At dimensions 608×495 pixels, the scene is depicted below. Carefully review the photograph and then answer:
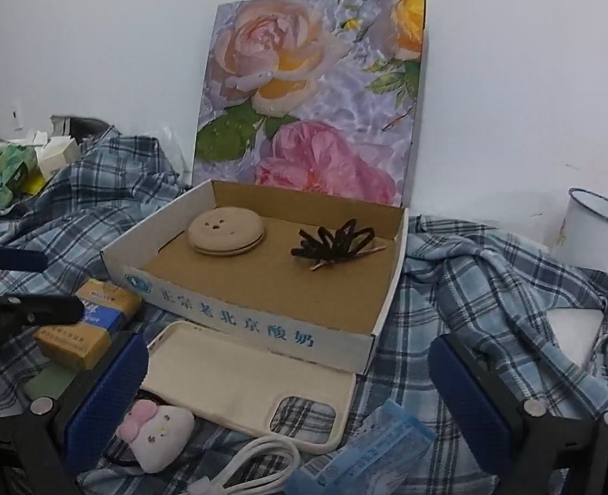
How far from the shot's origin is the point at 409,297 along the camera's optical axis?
0.928 ft

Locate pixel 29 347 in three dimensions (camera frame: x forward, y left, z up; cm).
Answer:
(20.4, 23.2, -8.8)

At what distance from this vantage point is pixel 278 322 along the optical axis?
203 mm

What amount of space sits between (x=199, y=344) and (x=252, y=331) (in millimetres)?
48

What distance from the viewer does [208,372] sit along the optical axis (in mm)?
212

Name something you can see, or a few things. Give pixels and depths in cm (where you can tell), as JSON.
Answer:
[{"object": "phone case", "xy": [231, 380], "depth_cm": 20.8}, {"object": "plush toy", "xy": [156, 429], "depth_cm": 14.8}, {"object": "mug", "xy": [597, 228]}, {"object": "matt cardboard tray", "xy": [264, 310]}]

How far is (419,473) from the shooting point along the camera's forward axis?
15.2 centimetres

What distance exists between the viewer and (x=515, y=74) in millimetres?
333

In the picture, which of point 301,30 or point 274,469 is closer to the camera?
point 274,469

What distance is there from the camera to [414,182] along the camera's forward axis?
1.508 ft

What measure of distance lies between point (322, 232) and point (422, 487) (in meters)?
0.235

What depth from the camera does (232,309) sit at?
0.214m

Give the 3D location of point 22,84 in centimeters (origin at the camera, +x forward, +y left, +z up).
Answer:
(64.3, 84.2, 49.0)

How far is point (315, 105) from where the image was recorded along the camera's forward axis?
0.374 m

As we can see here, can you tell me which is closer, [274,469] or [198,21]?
[274,469]

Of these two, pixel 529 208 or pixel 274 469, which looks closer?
pixel 274 469

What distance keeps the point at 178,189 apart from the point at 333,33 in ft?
0.929
